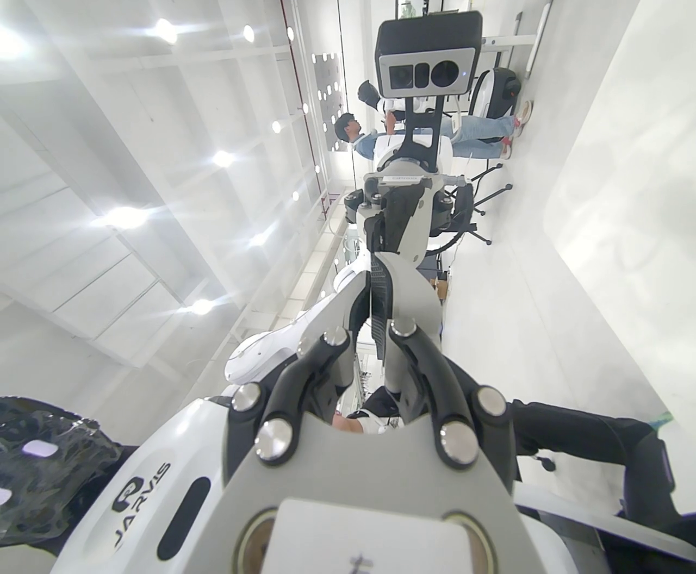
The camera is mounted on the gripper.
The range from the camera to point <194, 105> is 2.94 m.
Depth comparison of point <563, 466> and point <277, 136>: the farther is point <277, 136>.
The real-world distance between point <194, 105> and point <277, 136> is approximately 1.47 m.
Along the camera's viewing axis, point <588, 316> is 1.17 m out.
